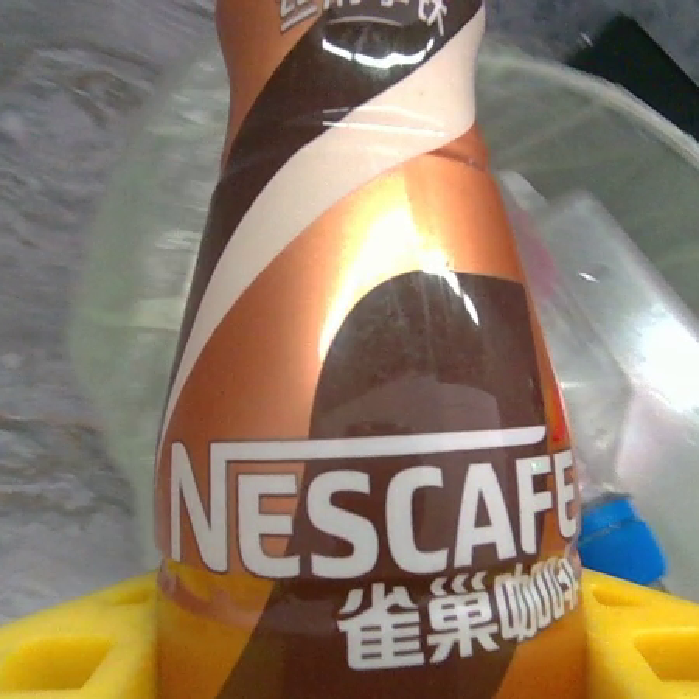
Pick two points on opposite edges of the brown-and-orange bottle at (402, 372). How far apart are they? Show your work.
Actual span ≈ 4.3 cm
Edges: (173, 372), (553, 372)
Span in the image = 553 − 173 = 380 px
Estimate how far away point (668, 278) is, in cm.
26.8
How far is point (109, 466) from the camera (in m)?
0.389
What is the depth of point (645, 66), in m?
0.618
